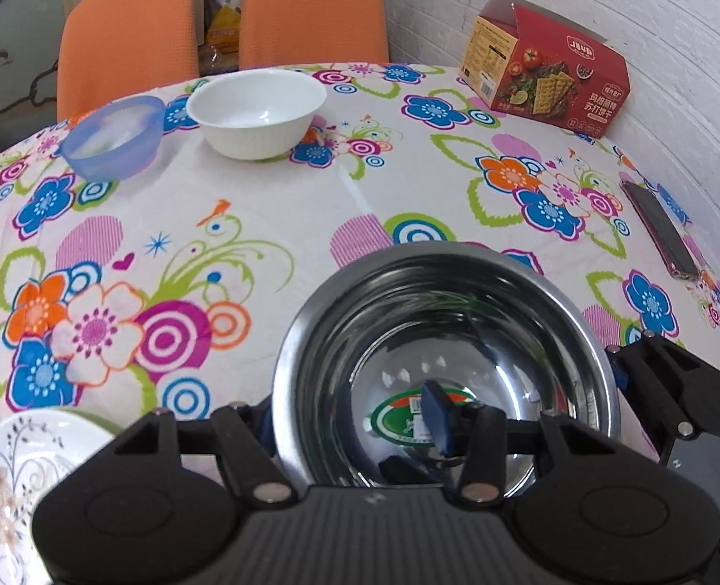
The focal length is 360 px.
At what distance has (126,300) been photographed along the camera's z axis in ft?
0.604

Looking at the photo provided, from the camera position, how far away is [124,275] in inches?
7.60

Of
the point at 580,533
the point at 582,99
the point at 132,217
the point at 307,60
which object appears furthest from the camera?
the point at 307,60

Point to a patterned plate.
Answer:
[30,463]

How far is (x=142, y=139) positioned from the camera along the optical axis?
0.709ft

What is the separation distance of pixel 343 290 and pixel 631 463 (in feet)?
0.366

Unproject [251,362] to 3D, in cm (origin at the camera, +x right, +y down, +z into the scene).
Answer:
(-5.7, 3.6, 17.7)

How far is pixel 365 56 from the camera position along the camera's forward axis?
755mm

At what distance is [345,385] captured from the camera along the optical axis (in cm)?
14.5

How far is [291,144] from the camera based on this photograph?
0.854 feet

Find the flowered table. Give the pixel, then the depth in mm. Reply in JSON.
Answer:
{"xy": [282, 211], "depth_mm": 240}

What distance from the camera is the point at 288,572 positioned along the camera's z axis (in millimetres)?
39

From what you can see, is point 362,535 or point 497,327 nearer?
point 362,535

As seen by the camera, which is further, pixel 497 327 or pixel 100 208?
pixel 100 208

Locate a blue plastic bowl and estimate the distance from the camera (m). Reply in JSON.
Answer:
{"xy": [113, 137], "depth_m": 0.265}

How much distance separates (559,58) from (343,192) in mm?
351

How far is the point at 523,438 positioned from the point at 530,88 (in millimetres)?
450

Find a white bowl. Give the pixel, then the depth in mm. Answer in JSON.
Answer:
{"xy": [258, 111], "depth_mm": 295}

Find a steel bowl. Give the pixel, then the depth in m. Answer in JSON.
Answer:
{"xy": [415, 320], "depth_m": 0.160}

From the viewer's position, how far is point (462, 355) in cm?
16.3

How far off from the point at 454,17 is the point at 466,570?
984mm

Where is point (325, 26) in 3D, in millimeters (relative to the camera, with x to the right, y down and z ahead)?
(-93, -643, 675)
